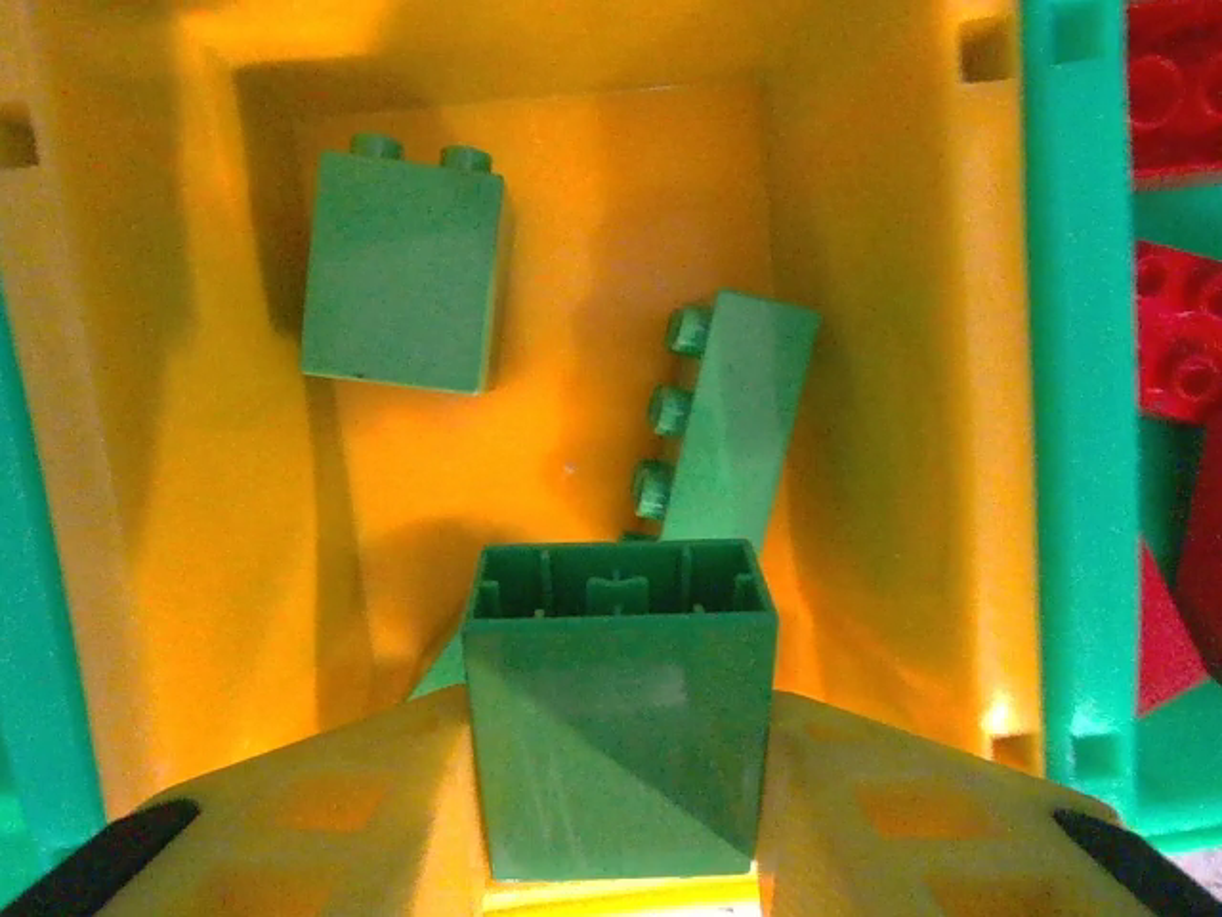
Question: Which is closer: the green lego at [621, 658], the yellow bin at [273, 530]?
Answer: green lego

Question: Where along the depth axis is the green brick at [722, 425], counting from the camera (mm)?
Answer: 134

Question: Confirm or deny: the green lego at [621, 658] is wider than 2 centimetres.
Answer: Yes.

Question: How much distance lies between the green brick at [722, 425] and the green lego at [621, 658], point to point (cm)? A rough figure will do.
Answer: 7

